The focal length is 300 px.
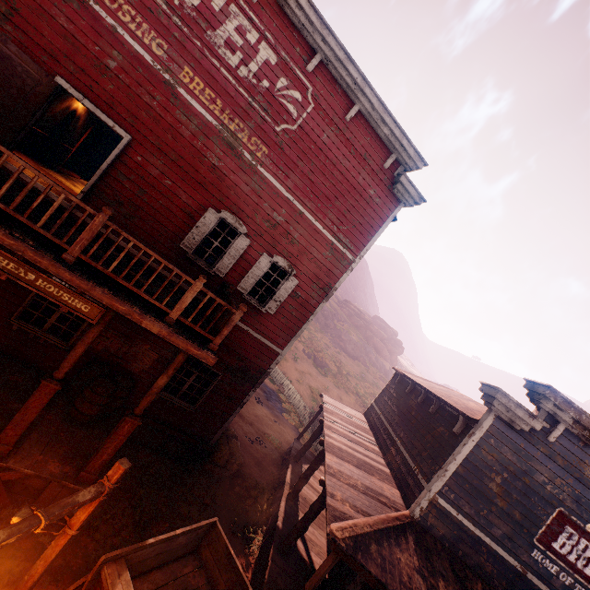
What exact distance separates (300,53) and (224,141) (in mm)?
3191

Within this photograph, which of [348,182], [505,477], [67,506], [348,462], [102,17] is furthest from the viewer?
[348,182]

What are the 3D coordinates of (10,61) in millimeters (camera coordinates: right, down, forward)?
(-5683, -4670, 5895)

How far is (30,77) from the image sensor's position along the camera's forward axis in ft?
20.4

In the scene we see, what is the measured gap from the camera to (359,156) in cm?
928

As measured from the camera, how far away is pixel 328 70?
8391 millimetres

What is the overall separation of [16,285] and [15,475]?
14.1 ft

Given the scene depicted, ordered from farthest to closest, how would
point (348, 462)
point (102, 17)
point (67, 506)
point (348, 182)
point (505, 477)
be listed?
point (348, 182) > point (348, 462) > point (505, 477) > point (102, 17) > point (67, 506)

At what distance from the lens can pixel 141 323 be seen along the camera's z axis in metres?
5.33

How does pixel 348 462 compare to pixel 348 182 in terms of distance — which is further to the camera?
pixel 348 182

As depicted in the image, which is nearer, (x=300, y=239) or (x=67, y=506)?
(x=67, y=506)

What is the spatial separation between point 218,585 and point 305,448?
7441 millimetres

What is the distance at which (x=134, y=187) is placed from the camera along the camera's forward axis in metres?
7.57

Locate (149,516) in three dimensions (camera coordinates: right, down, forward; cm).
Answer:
(-369, 563, 750)

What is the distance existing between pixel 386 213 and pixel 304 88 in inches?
178

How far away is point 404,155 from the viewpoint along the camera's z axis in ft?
31.3

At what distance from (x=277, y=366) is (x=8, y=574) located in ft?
76.7

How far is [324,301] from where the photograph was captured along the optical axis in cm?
1012

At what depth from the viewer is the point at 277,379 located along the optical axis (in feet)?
84.0

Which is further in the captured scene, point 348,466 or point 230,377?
point 230,377

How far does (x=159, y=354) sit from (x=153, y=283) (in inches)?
106

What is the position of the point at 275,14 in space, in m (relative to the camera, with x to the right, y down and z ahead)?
(-0.51, -7.28, 7.65)

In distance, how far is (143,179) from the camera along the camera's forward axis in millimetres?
7602
